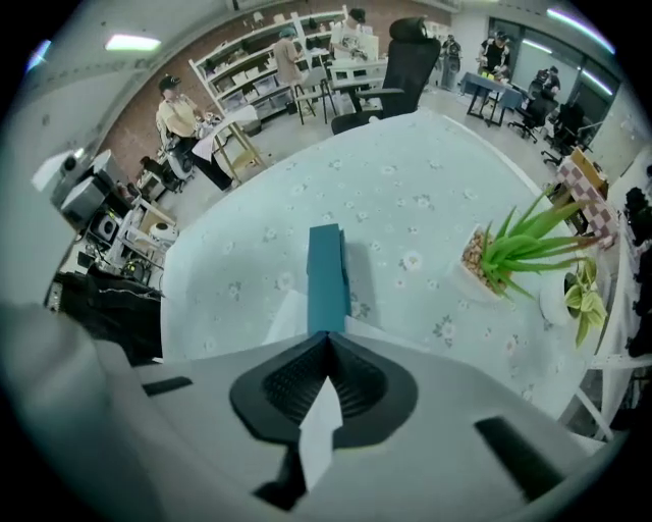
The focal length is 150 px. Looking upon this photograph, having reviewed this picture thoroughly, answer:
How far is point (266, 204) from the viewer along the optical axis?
9.59 inches

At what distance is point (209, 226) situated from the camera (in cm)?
26.7

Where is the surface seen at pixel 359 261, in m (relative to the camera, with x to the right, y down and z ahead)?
(0.035, 0.007, 0.168)

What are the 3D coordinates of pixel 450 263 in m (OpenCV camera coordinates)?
(0.135, 0.009, 0.141)

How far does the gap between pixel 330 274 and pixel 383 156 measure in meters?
0.23

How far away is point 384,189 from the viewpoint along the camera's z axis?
19.9 cm

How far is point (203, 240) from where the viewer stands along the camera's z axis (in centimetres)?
25.6

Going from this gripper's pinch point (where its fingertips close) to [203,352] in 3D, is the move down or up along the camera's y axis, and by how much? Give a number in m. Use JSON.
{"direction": "down", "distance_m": 0.089}

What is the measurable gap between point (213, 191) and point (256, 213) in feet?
8.10

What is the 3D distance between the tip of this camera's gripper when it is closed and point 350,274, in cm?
7.3

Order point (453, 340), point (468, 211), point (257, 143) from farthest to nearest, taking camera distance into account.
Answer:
point (257, 143), point (468, 211), point (453, 340)

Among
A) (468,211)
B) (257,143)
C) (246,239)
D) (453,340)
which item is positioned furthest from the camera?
(257,143)

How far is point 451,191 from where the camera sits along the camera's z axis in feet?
0.57

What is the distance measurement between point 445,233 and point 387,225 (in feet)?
0.23

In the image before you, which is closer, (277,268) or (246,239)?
(277,268)

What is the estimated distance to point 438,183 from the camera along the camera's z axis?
0.18 m

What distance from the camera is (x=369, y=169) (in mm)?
220

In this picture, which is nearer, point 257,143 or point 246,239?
point 246,239

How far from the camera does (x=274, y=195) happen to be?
248mm

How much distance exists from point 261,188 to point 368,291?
0.867ft

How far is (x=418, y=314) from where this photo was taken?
13.2 cm

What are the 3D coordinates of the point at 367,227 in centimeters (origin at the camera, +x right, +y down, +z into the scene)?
(4.8, -3.3, 18.1)

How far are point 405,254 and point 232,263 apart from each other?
0.776 feet

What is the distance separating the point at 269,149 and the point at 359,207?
8.062 ft

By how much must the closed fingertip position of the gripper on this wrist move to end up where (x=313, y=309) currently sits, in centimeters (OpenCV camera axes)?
(-0.5, -1.0, 1.2)

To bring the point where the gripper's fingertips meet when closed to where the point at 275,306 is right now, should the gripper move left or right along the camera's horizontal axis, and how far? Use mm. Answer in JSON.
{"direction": "left", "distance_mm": 54}

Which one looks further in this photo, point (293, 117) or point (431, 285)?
point (293, 117)
